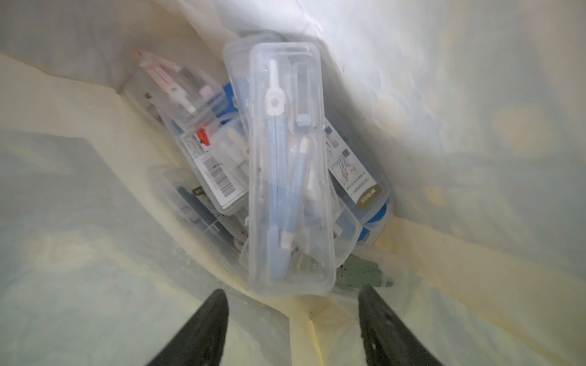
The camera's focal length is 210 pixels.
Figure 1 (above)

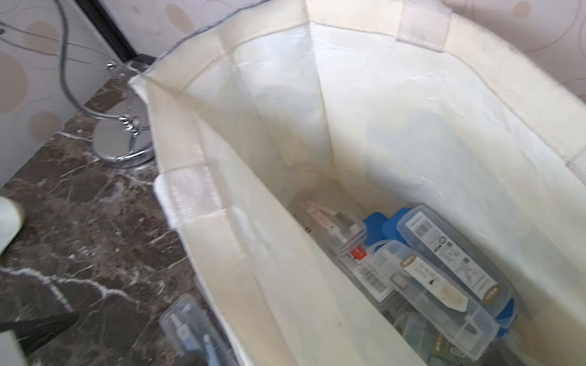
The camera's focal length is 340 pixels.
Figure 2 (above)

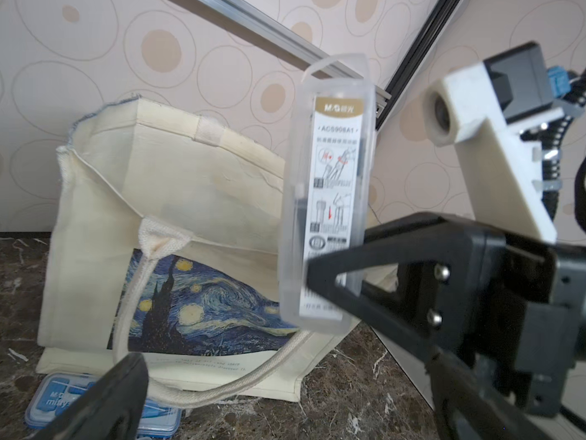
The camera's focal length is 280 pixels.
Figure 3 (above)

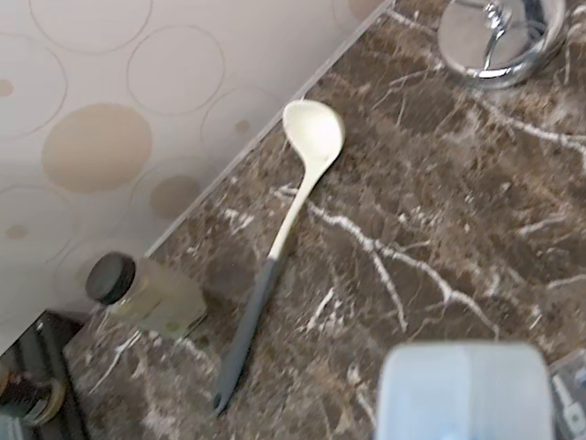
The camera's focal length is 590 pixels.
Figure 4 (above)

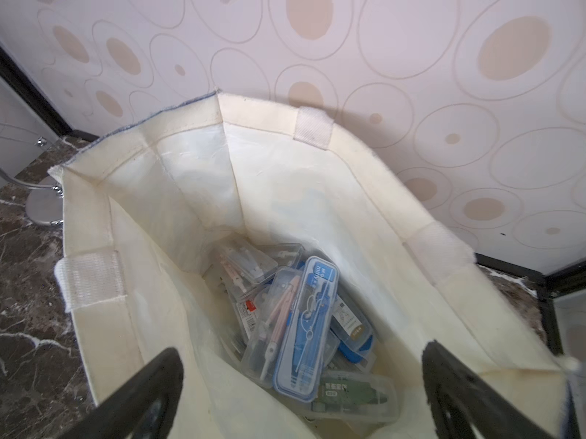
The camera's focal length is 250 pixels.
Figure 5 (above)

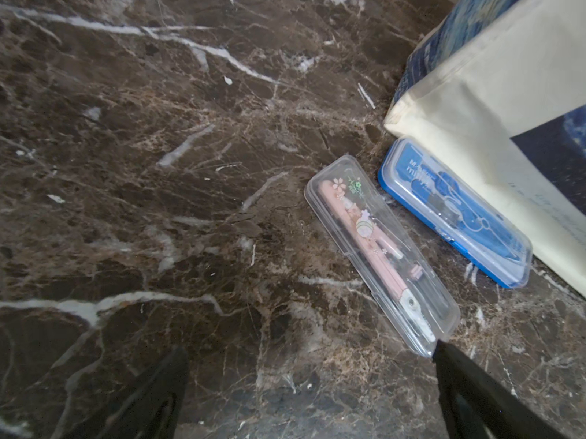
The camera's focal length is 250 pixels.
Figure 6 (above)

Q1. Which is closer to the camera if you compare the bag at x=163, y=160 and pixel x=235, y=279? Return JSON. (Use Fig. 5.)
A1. {"result": "bag at x=163, y=160"}

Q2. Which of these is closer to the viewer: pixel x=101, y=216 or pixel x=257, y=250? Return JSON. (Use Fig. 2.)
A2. {"result": "pixel x=257, y=250"}

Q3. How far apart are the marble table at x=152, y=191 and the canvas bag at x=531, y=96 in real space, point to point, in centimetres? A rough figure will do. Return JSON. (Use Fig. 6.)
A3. {"result_cm": 23}

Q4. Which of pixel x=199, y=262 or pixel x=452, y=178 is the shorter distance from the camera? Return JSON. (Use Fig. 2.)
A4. {"result": "pixel x=199, y=262"}

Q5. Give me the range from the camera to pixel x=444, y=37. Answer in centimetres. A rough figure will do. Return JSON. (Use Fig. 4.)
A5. {"result_cm": 60}

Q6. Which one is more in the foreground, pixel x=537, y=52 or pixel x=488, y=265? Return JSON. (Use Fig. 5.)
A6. {"result": "pixel x=537, y=52"}

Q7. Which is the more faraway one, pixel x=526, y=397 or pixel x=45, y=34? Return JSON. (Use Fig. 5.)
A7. {"result": "pixel x=45, y=34"}

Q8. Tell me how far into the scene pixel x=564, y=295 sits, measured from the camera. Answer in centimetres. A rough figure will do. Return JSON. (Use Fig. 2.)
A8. {"result_cm": 23}

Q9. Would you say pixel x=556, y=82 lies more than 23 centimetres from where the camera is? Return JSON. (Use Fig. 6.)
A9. {"result": false}

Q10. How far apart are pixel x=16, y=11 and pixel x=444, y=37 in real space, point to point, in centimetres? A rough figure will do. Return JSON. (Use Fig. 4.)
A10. {"result_cm": 40}

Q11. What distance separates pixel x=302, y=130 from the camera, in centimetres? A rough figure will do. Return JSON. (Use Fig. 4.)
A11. {"result_cm": 65}

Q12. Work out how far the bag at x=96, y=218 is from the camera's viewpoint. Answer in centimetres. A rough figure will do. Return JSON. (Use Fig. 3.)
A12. {"result_cm": 23}

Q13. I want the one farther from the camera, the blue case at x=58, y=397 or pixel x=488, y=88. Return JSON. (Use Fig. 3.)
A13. {"result": "blue case at x=58, y=397"}

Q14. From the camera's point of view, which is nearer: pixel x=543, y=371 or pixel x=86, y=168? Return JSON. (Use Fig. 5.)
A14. {"result": "pixel x=543, y=371"}

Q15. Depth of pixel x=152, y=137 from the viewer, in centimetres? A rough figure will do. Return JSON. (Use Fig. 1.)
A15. {"result_cm": 22}

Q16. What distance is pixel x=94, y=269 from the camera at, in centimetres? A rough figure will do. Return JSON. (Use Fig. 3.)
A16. {"result_cm": 27}

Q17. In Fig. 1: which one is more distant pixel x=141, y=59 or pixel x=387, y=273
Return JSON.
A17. {"result": "pixel x=141, y=59"}

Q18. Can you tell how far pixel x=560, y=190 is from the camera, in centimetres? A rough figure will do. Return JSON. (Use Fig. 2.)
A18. {"result_cm": 18}

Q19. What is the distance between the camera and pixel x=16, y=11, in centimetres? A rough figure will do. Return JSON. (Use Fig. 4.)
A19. {"result_cm": 61}

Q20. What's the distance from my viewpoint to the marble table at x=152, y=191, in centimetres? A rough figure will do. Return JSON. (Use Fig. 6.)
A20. {"result_cm": 15}

